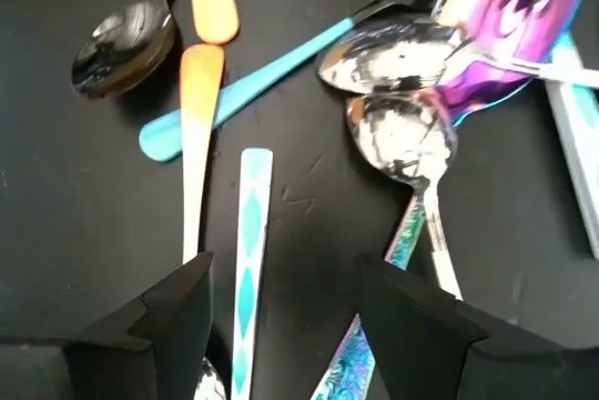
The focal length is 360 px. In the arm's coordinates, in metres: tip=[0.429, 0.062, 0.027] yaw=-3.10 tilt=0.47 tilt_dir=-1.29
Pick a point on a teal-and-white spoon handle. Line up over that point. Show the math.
Teal-and-white spoon handle: at (252, 245)
Going straight down, the gripper lands at: (285, 261)
Offset right in the picture: about -0.013 m
Offset up in the picture: about 0.007 m
Picture right, in the arm's axes = (cos(yaw), sin(yaw)) = (cos(-3.10), sin(-3.10)) = (-0.999, -0.042)
Picture up, in the arm's axes = (-sin(yaw), cos(yaw)) = (0.042, -0.999)
Move = offset right * picture right + offset up * picture up = -0.013 * (-0.999, -0.042) + 0.007 * (0.042, -0.999) = (0.013, -0.006) m
New position = tip + move = (0.429, 0.062) + (0.013, -0.006) = (0.442, 0.056) m
Length of the move = sqrt(0.013^2 + (-0.006)^2) = 0.014 m
Lined up to begin with (within 0.02 m)? 0.014 < 0.02, so yes
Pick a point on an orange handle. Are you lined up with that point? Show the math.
Orange handle: at (200, 100)
Going straight down, the gripper lands at: (285, 261)
Offset right in the picture: about -0.033 m
Offset up in the picture: about 0.064 m
Picture right, in the arm's axes = (cos(yaw), sin(yaw)) = (cos(-3.10), sin(-3.10)) = (-0.999, -0.042)
Picture up, in the arm's axes = (-sin(yaw), cos(yaw)) = (0.042, -0.999)
Move = offset right * picture right + offset up * picture up = -0.033 * (-0.999, -0.042) + 0.064 * (0.042, -0.999) = (0.036, -0.063) m
New position = tip + move = (0.429, 0.062) + (0.036, -0.063) = (0.465, -0.001) m
Length of the move = sqrt(0.036^2 + (-0.063)^2) = 0.073 m
Lined up (within 0.02 m)? 0.073 >= 0.02, so no
